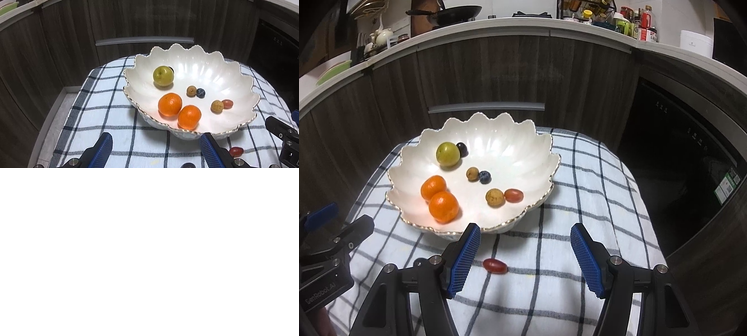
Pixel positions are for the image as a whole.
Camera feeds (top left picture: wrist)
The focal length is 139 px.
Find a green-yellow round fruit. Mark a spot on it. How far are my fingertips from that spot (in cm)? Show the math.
Where the fingertips would meet: at (156, 134), depth ≈ 13.1 cm
Green-yellow round fruit: at (163, 75), depth ≈ 29.9 cm
Forward = object depth - fingertip depth = 29.9 - 13.1 = 16.8 cm
Right of the fingertips ≈ 1.6 cm
Down from the fingertips ≈ -8.3 cm
Total distance = sqrt(forward^2 + right^2 + down^2) = sqrt(16.8^2 + 1.6^2 + (-8.3)^2) = 18.8 cm
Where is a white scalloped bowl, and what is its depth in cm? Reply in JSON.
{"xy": [232, 88], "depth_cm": 30.2}
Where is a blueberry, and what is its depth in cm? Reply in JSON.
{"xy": [200, 93], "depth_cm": 29.6}
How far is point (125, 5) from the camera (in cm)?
58.6
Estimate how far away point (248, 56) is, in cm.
74.8
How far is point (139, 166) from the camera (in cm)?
19.9
